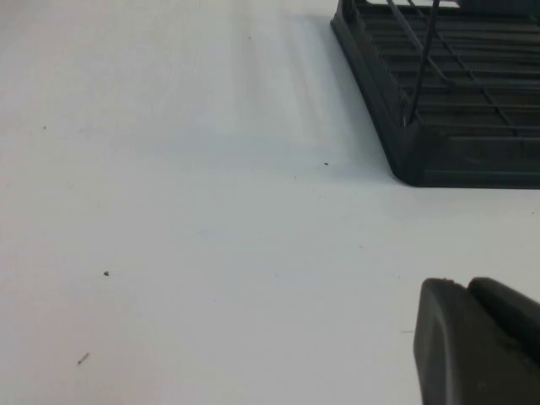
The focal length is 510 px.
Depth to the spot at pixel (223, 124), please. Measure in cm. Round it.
41 cm
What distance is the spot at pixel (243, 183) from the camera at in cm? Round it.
36 cm
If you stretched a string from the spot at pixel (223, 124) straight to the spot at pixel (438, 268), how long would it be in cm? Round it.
20 cm
